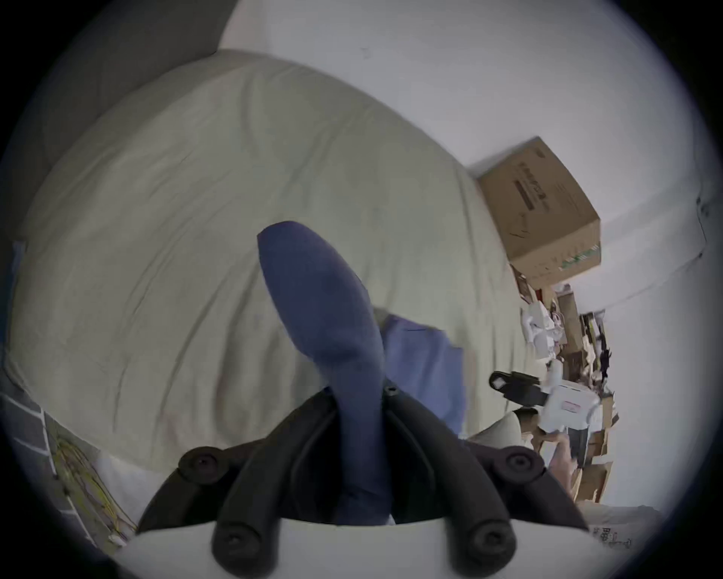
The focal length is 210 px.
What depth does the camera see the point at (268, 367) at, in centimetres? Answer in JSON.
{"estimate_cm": 20.7}
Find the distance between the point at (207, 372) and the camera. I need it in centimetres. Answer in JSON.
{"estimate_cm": 16.9}
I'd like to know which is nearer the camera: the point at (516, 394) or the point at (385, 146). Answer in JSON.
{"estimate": "point at (516, 394)"}
